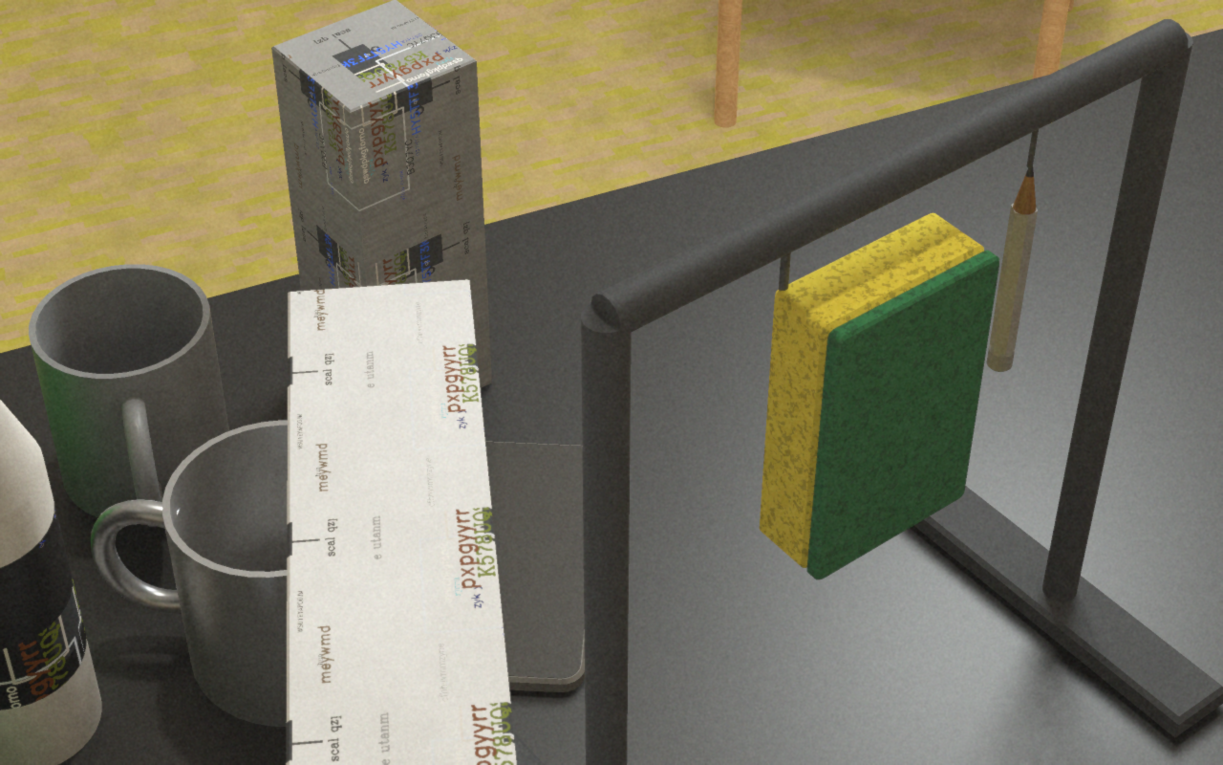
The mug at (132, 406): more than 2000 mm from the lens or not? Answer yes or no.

No

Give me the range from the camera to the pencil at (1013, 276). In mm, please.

About 748 mm

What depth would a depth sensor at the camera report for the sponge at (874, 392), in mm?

About 679 mm

